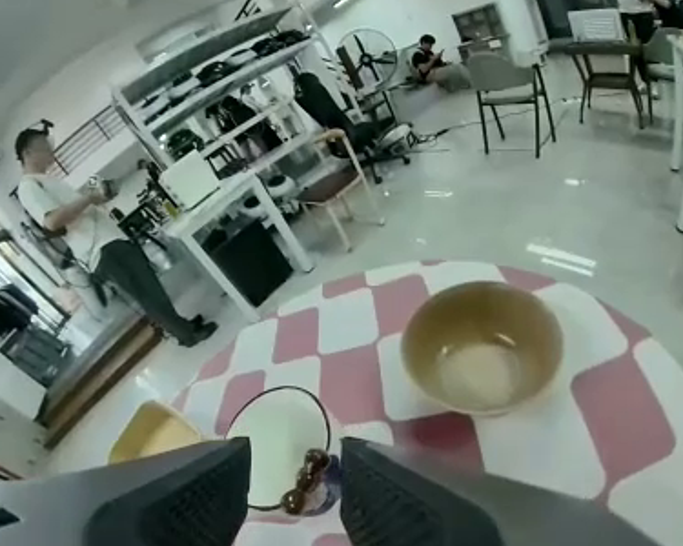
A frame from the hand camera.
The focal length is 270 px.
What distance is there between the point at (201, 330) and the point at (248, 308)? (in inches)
Straight line: 20.5 in.

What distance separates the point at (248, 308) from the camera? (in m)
Roughly 1.660 m.

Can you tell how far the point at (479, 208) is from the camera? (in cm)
I'd say 167.7 cm.

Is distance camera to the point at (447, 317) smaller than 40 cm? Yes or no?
Yes.

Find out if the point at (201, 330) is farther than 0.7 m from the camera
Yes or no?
Yes.

